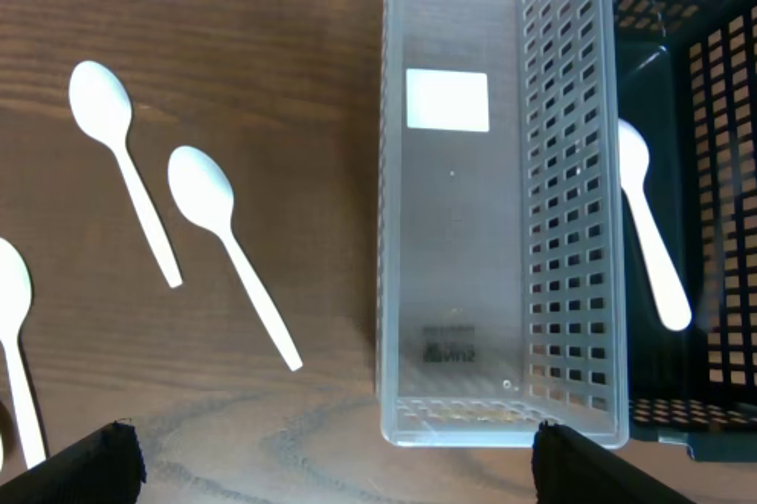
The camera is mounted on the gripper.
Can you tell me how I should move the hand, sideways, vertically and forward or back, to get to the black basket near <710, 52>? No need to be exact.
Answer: 26 centimetres right, 6 centimetres up, 31 centimetres forward
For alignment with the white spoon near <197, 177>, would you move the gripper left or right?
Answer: Left
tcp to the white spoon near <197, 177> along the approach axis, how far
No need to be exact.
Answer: 26 centimetres
